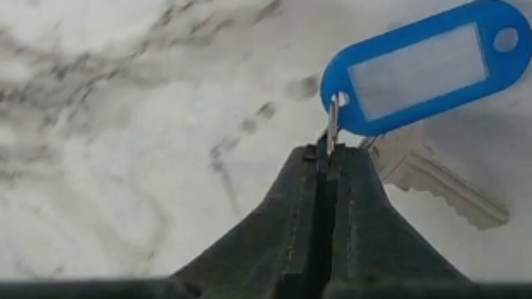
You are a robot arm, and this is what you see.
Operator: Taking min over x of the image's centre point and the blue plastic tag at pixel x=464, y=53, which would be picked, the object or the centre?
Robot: the centre
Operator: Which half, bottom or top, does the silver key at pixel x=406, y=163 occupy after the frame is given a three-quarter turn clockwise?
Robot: top
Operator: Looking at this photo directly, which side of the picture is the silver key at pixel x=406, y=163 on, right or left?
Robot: right
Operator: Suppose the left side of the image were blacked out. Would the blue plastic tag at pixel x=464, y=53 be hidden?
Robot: no
